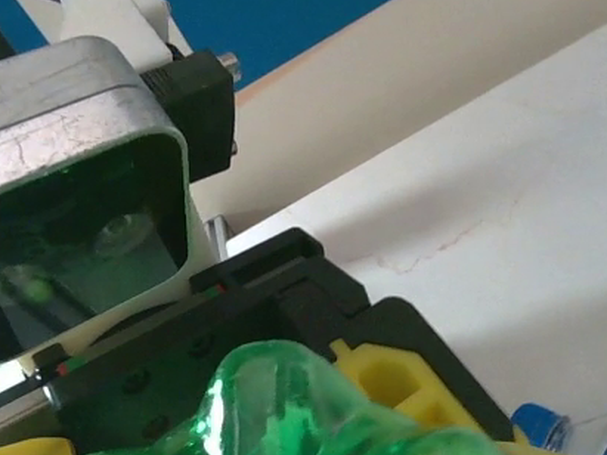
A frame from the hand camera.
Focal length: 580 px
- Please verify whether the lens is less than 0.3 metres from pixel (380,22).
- no
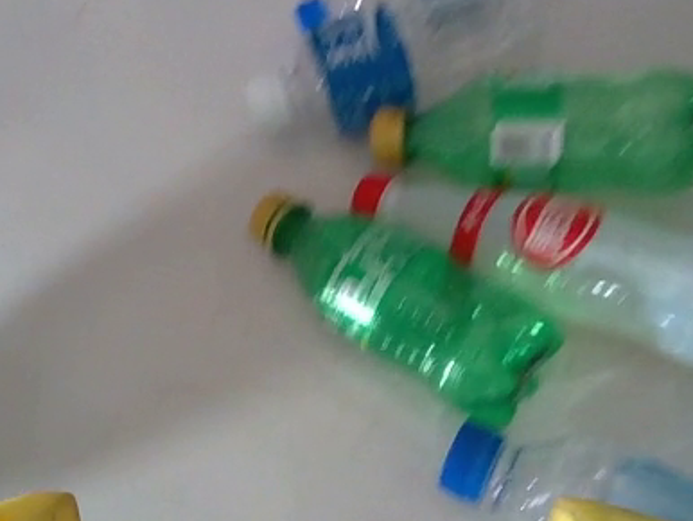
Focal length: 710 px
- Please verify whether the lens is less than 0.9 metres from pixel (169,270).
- yes
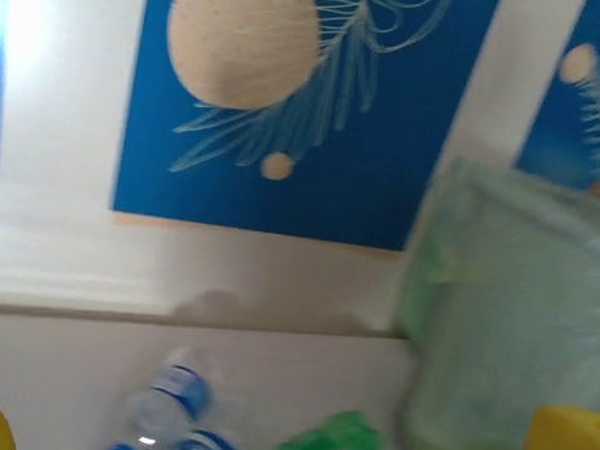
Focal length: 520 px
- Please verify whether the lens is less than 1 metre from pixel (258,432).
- yes
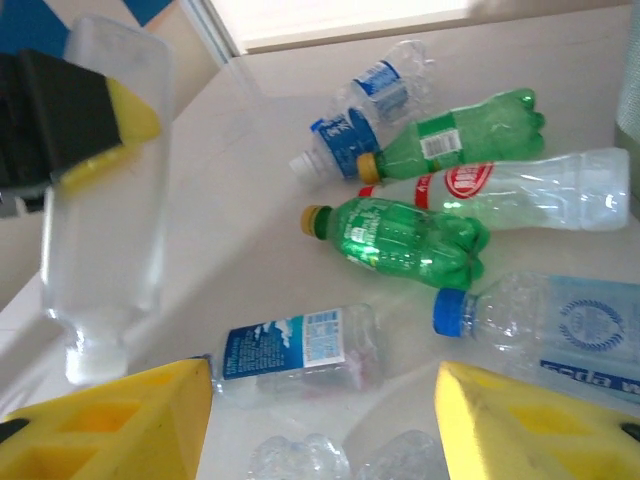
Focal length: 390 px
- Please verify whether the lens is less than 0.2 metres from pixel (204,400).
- yes
